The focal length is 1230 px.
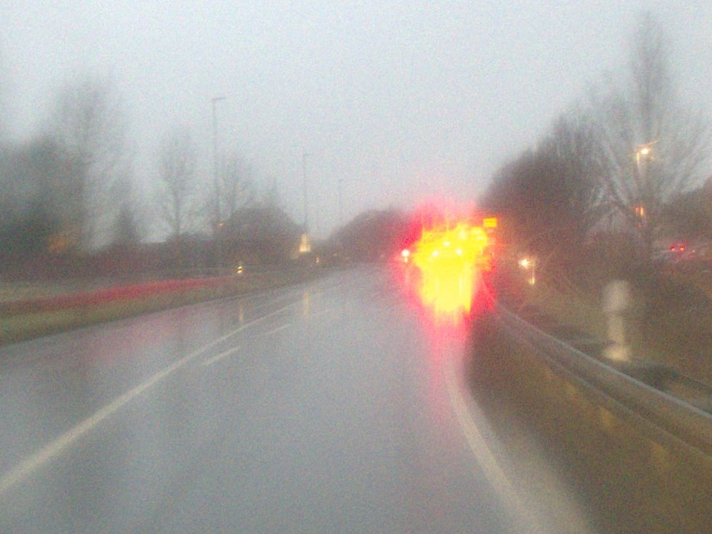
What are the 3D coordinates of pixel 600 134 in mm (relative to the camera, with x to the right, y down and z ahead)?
(4872, -2530, 24677)

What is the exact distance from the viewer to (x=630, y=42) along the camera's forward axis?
82.2 ft

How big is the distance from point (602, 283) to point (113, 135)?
34.4 meters

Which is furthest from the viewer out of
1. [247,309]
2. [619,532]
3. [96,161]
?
[247,309]

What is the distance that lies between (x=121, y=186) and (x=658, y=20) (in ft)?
72.3

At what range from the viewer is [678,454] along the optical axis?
8435 millimetres

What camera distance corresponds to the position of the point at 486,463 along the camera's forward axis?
9.17 metres

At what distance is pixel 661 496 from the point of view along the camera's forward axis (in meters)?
8.07

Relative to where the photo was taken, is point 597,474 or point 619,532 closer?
point 619,532

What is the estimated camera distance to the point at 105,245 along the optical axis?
41.3 metres

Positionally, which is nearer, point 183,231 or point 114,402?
point 114,402

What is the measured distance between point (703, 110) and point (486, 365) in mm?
10431

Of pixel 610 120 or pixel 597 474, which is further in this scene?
pixel 610 120

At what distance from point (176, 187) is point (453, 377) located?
41.7 meters

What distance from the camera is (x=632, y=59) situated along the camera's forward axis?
81.9 feet

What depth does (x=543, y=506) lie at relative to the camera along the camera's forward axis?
744cm

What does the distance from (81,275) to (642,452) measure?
1307 inches

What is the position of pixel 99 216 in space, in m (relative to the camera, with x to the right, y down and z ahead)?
(-8.53, -1.60, 40.78)

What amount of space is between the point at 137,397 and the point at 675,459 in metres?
6.17

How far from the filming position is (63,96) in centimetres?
4156

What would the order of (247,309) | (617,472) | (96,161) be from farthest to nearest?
1. (247,309)
2. (96,161)
3. (617,472)

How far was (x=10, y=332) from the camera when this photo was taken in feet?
80.9

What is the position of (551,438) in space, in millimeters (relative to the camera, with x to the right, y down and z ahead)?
(1623, 1360, 10310)
